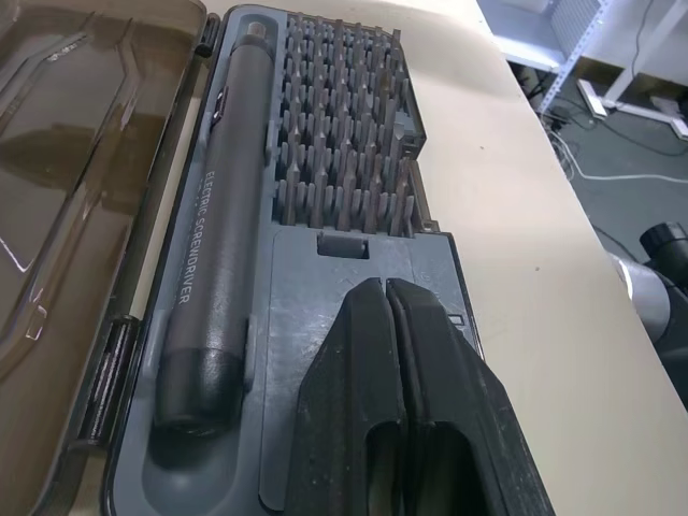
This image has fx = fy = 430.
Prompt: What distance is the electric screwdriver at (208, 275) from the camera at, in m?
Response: Depth: 0.090m.

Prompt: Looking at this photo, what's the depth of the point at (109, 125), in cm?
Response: Roughly 13.7cm from the viewpoint.

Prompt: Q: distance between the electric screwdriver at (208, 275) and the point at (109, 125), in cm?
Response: Estimated: 8.2cm.

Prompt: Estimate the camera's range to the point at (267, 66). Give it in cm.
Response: 15.1cm from the camera.

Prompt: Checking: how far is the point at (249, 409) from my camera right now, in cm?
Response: 8.1cm from the camera.

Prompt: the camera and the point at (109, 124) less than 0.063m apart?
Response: No

